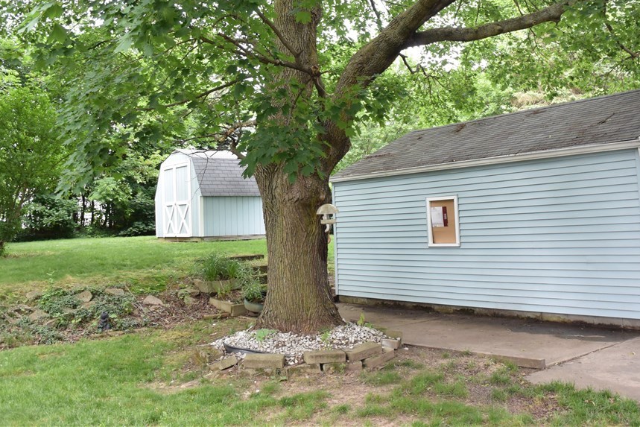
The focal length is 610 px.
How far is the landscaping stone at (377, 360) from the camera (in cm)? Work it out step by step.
Edge pixels: (363, 366), (395, 354)
True size: about 37.7 cm
Apparent size = sqrt((395 - 363)^2 + (366 - 354)^2) = 34 px
Depth = focal length * true size / apparent size = 610 * 37.7 / 34 = 676.4 cm
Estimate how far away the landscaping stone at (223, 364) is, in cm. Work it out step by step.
Edge pixels: (210, 370), (237, 357)
True size: about 32.7 cm
Apparent size = sqrt((237 - 210)^2 + (370 - 357)^2) = 30 px
Depth = focal length * true size / apparent size = 610 * 32.7 / 30 = 664.9 cm
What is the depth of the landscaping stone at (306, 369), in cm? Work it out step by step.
Edge pixels: (286, 368), (321, 368)
True size: about 36.5 cm
Apparent size = 321 - 286 = 35 px
Depth = focal length * true size / apparent size = 610 * 36.5 / 35 = 636.1 cm
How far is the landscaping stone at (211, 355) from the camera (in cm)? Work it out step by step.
Edge pixels: (195, 354), (224, 354)
True size: about 33.5 cm
Apparent size = 224 - 195 = 29 px
Depth = focal length * true size / apparent size = 610 * 33.5 / 29 = 704.7 cm
